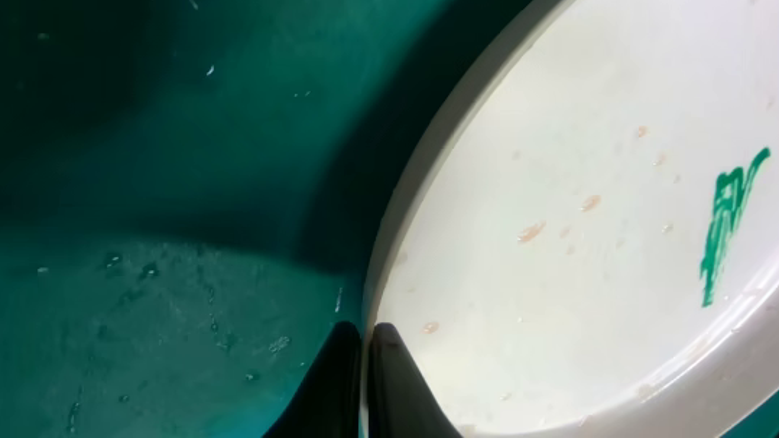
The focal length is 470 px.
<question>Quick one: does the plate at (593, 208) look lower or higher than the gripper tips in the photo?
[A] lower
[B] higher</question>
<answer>[B]</answer>
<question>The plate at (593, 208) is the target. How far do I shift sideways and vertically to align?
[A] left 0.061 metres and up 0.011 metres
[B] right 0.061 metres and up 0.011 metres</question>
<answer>[B]</answer>
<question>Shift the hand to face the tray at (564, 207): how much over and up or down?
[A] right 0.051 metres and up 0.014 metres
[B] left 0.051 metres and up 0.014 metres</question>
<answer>[A]</answer>
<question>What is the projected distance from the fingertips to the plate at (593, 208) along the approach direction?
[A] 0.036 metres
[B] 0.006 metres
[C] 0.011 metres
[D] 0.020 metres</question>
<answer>[A]</answer>
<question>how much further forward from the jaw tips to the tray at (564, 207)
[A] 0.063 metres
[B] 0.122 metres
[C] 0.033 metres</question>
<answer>[C]</answer>
